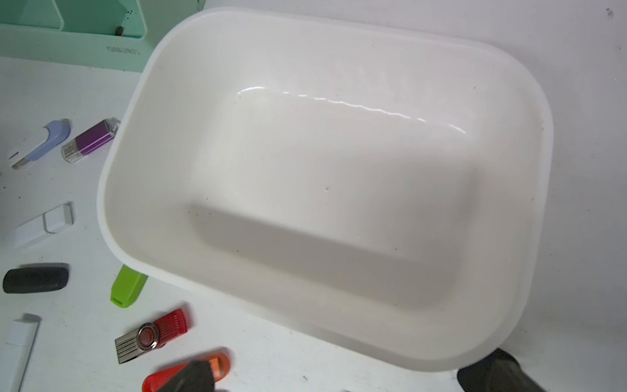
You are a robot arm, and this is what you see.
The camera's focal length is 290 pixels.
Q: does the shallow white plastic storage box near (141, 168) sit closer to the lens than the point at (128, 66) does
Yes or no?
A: Yes
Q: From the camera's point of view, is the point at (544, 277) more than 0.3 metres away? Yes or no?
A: No
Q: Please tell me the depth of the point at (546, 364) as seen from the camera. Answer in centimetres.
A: Approximately 16.2 centimetres
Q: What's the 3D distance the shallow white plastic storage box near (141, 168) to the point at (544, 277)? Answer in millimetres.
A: Approximately 277 millimetres
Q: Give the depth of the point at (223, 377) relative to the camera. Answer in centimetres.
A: Approximately 20.3 centimetres
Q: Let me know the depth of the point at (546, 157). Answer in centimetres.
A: Approximately 13.6 centimetres
